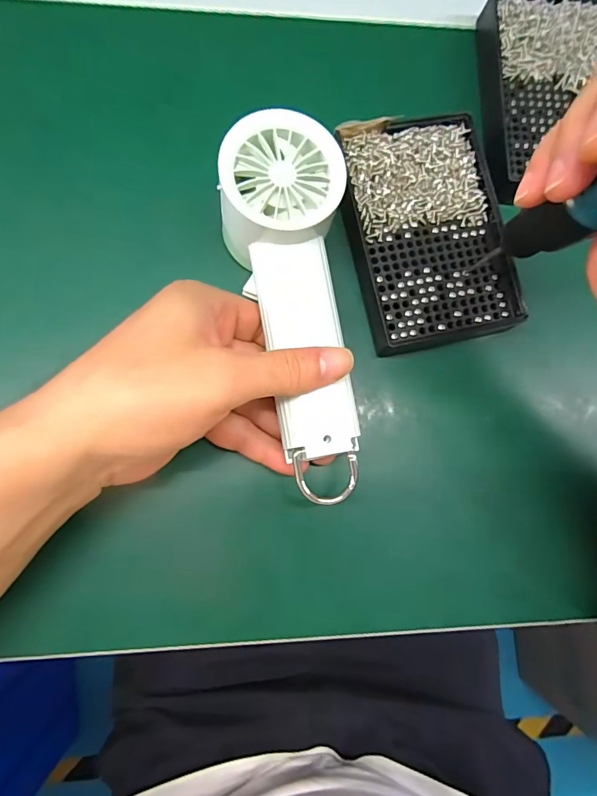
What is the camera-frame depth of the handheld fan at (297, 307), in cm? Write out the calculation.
Opposite edges: (282, 108), (304, 496)
True span across the line of sight ≈ 20.4 cm
Span in the image = sqrt((304 - 282)^2 + (496 - 108)^2) = 389 px
Focal length ≈ 430 px
Distance = focal length * true span / span in the image = 430 * 20.4 / 389 = 22.6 cm
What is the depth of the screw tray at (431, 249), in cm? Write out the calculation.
Opposite edges: (398, 118), (454, 343)
True span across the line of sight ≈ 14.2 cm
Span in the image = sqrt((454 - 398)^2 + (343 - 118)^2) = 232 px
Distance = focal length * true span / span in the image = 430 * 14.2 / 232 = 26.3 cm
